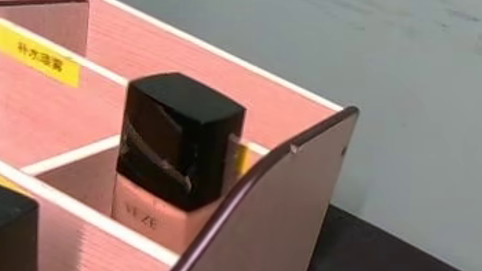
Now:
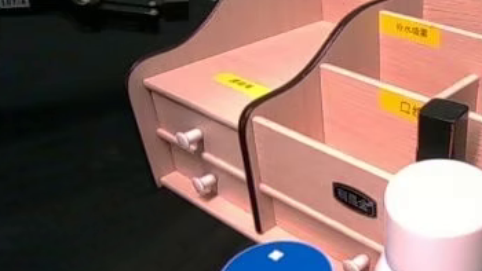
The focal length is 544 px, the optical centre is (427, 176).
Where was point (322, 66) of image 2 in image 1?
out of view
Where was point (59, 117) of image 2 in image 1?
out of view
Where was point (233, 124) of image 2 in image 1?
out of view
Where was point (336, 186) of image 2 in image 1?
out of view
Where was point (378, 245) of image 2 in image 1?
out of view
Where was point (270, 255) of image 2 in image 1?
out of view
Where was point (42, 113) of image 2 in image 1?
out of view
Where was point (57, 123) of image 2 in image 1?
out of view
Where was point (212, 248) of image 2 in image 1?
out of view
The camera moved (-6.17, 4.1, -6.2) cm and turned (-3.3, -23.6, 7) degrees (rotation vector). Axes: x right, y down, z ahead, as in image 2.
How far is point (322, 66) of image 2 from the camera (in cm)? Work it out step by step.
Same point in image 1: out of view, so can't triangulate
Depth ≈ 33.9 cm
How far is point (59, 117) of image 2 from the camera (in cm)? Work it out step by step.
Same point in image 1: out of view, so can't triangulate
Depth ≈ 48.3 cm
